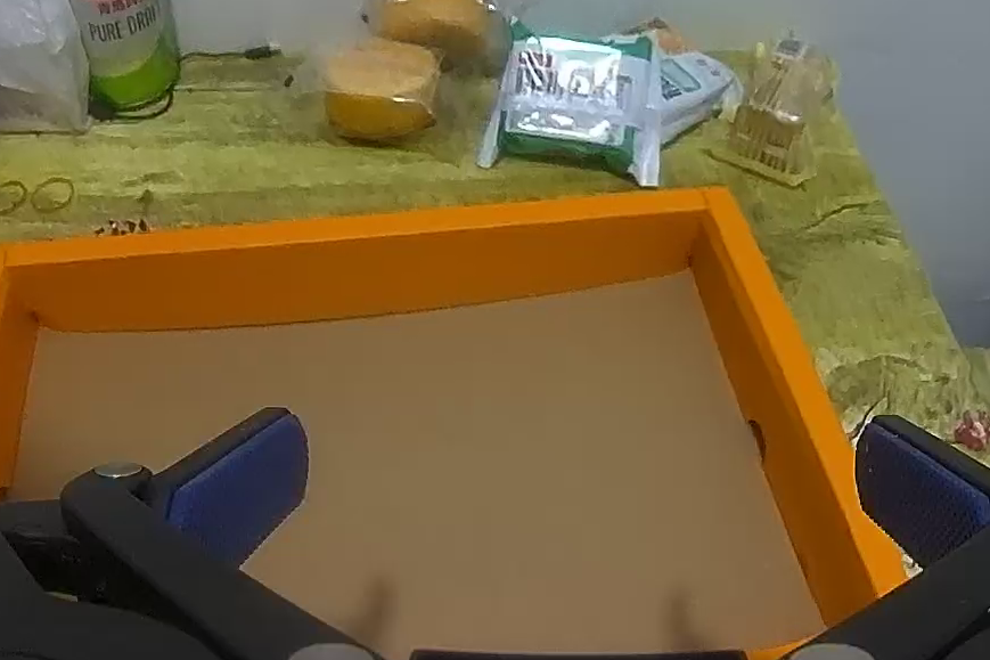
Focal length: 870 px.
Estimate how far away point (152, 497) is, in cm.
8.9
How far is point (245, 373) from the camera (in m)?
0.387
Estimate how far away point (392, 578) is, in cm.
32.1
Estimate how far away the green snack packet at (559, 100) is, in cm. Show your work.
True size ≈ 9.3 cm
Endpoints: (500, 93), (658, 112)
Apparent size = √((658 - 500)² + (112 - 93)²) = 159 px
Depth = focal length × true size / apparent size = 870 × 9.3 / 159 = 50.9 cm
